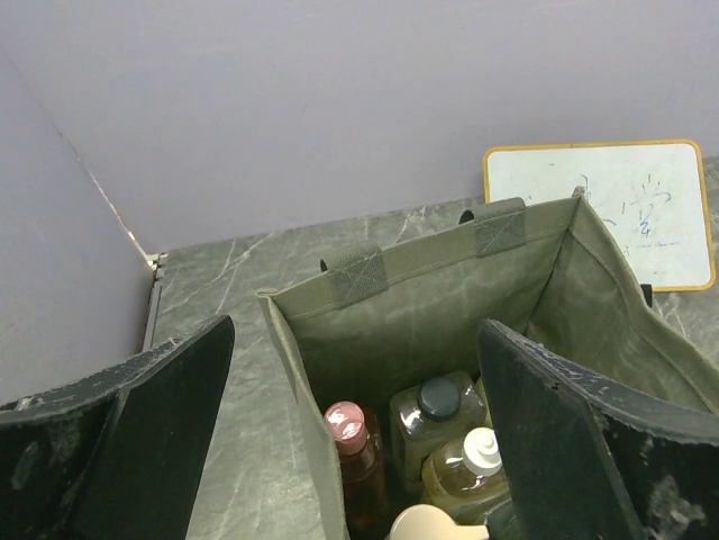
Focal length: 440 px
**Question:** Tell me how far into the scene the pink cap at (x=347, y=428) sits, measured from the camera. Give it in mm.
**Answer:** ~317 mm

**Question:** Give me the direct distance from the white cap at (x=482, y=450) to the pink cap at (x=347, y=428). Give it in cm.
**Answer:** ~10.0 cm

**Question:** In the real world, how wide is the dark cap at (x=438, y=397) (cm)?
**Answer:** ~3.4 cm

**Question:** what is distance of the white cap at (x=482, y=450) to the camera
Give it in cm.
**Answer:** ~31.9 cm

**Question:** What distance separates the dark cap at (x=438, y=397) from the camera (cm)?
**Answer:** ~35.1 cm

